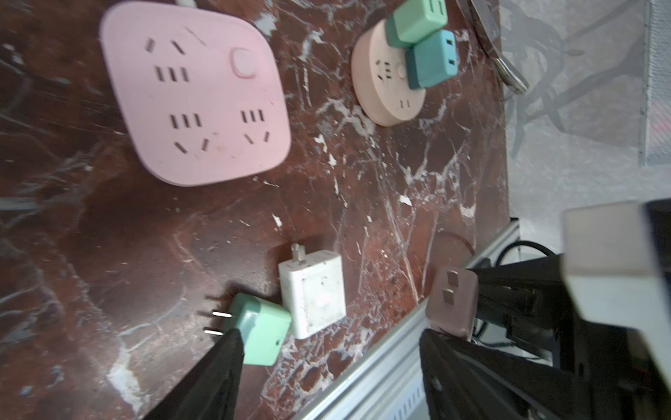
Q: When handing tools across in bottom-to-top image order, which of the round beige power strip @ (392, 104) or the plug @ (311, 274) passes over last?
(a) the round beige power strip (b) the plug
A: a
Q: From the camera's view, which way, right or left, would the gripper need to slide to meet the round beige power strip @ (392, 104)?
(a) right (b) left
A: a
